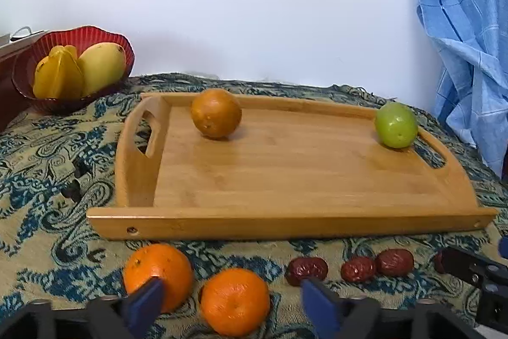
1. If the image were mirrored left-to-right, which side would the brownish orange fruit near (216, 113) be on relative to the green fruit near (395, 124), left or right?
Right
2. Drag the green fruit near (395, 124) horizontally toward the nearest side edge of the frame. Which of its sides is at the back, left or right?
Left
